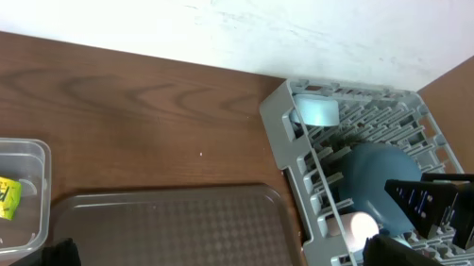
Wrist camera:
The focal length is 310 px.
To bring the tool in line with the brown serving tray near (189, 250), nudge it left.
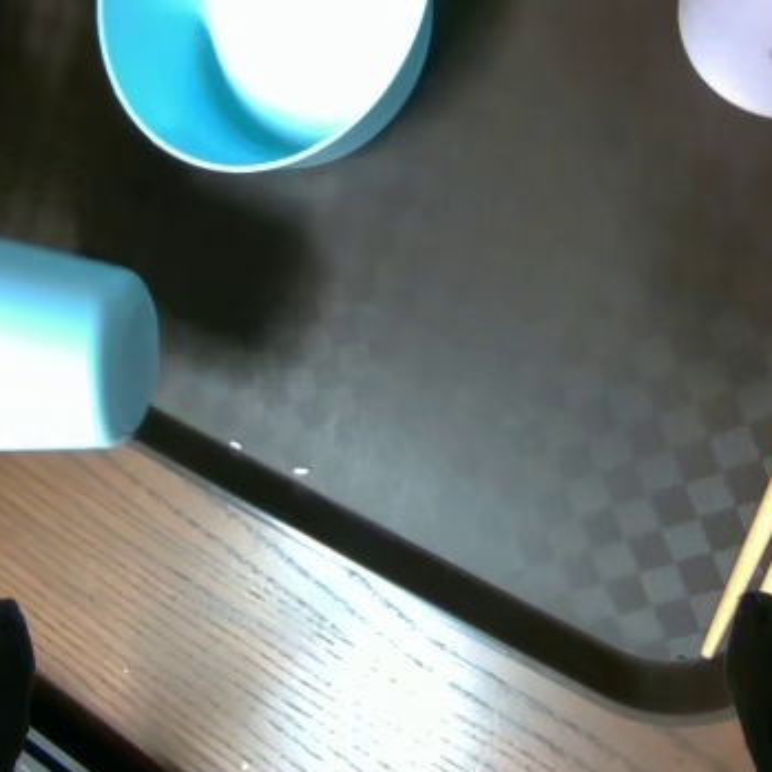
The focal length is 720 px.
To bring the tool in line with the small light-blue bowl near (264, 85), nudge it left.
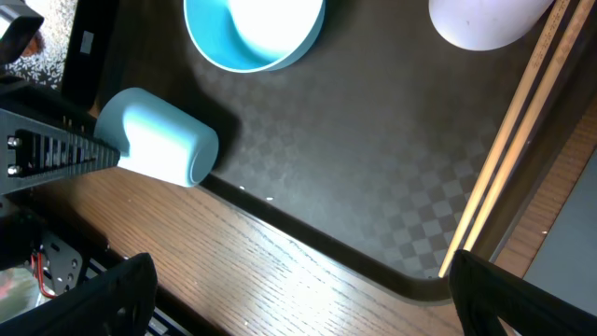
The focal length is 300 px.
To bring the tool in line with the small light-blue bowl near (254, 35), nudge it left.
